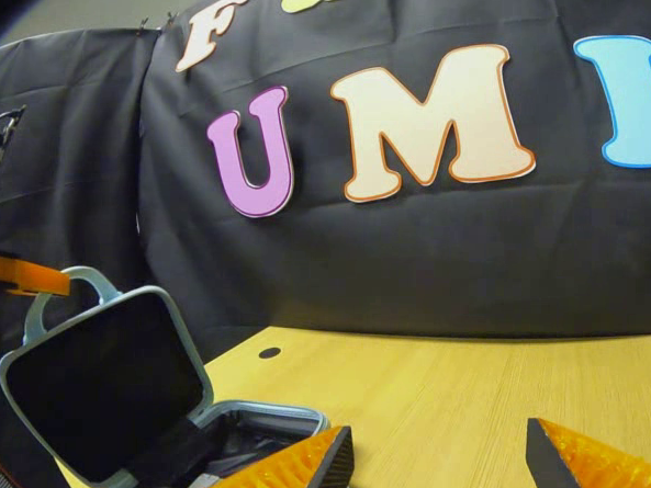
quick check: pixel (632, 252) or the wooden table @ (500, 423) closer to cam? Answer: Looks like the wooden table @ (500, 423).
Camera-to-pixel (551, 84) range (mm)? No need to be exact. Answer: I'd say 478 millimetres.
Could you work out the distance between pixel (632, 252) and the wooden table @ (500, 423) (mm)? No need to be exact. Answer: 416 millimetres
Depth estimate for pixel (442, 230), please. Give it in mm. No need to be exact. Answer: 624 millimetres.
